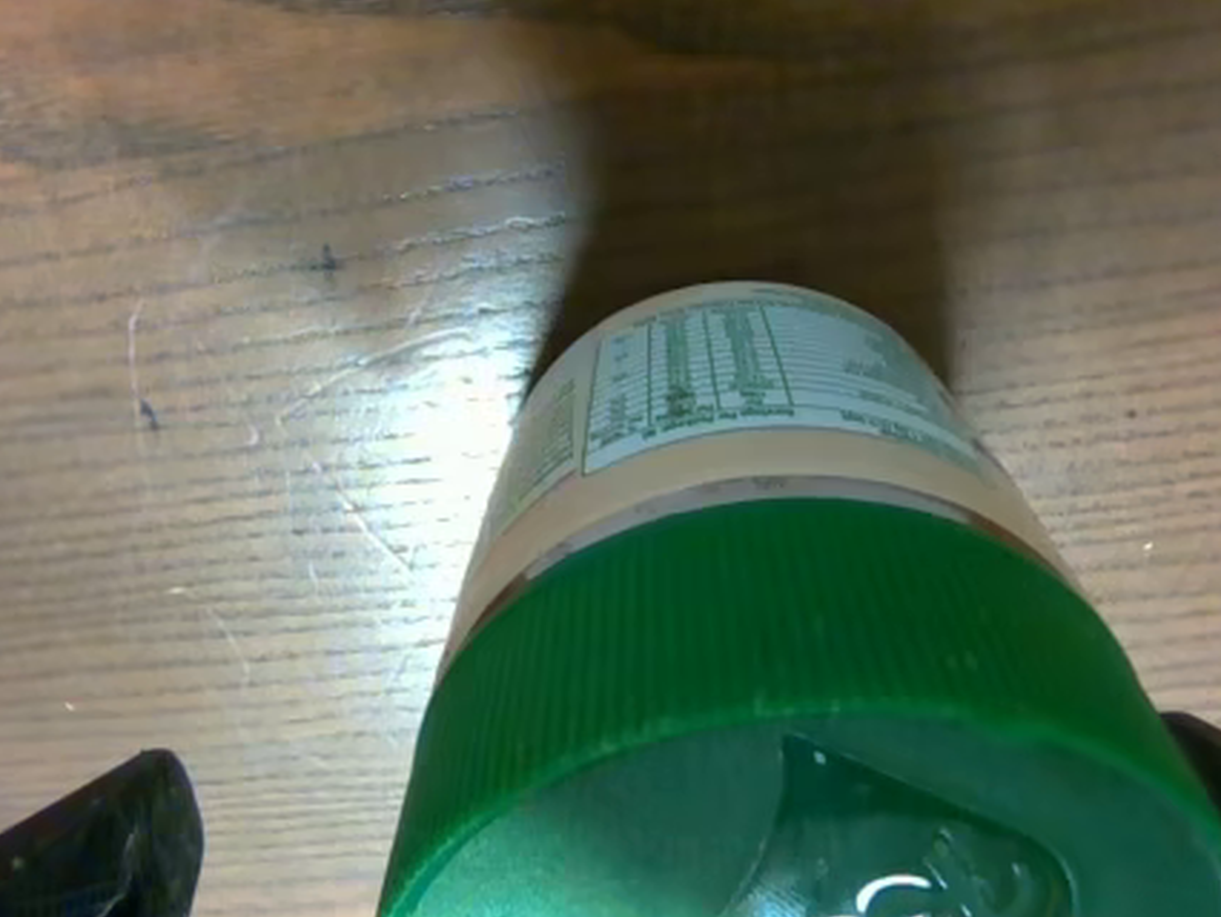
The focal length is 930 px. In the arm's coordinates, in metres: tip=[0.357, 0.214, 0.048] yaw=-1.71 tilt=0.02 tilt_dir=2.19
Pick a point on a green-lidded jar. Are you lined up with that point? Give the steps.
Green-lidded jar: at (697, 577)
Going straight down, the gripper lands at: (654, 539)
Offset right in the picture ≈ 0.004 m
Offset up in the picture ≈ 0.036 m, after correcting for the viewing angle (in raw pixels, the point is below the landing spot)
Picture right, in the arm's axes = (cos(yaw), sin(yaw)) = (cos(-1.71), sin(-1.71)) = (-0.139, -0.990)
Picture up, in the arm's axes = (-sin(yaw), cos(yaw)) = (0.990, -0.139)
Move = offset right × picture right + offset up × picture up = 0.004 × (-0.139, -0.990) + 0.036 × (0.990, -0.139) = (0.035, -0.009) m
Goal = tip + move = (0.357, 0.214) + (0.035, -0.009) = (0.392, 0.205) m
Length of the move = √(0.035² + (-0.009)²) = 0.036 m
Lined up (within 0.02 m)? 0.036 ≥ 0.02, so no
